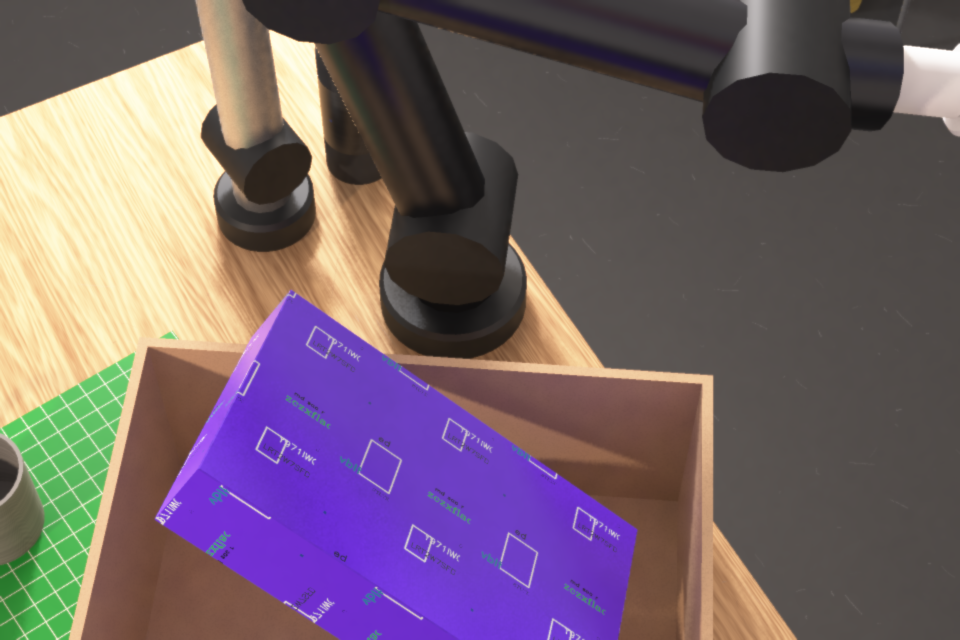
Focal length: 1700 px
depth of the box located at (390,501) Somewhere near 1.04 m.
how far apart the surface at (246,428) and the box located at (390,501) About 0.10 m.
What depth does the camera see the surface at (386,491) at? Roughly 1.04 m.
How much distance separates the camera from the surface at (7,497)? I'd say 1.22 m.
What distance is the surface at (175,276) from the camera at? It's 1.43 m away.
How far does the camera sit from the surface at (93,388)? Looks like 1.36 m.
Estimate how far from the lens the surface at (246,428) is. Somewhere near 1.00 m.
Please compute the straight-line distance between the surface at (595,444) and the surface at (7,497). 0.43 m or so.
